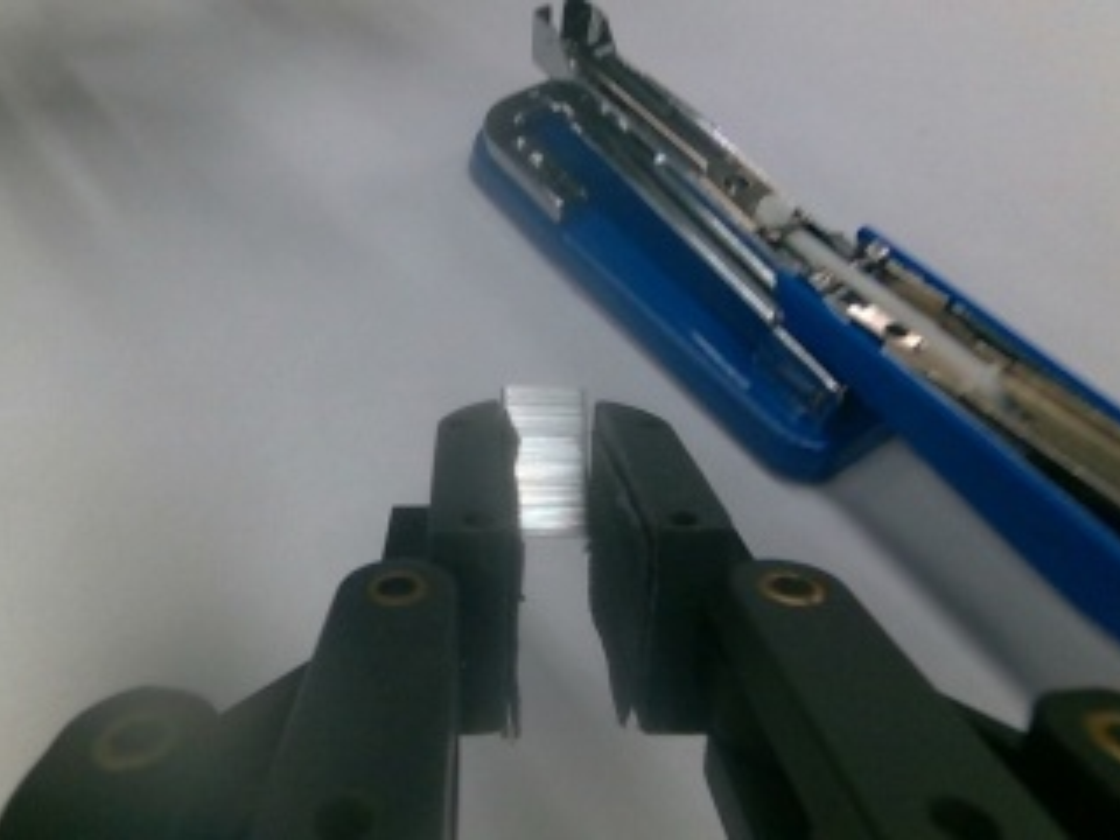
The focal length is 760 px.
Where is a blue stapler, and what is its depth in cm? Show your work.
Position in the image: (817, 337)
Endpoints: (792, 474), (939, 279)
Span in pixels = √((939 − 792)² + (474 − 279)²) = 244 px
Real span ≈ 4.6 cm
Distance from the camera = focal length × real span / span in pixels = 760 × 4.6 / 244 = 14.3 cm
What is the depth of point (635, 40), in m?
0.254
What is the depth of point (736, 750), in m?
0.067
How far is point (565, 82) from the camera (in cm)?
19.3
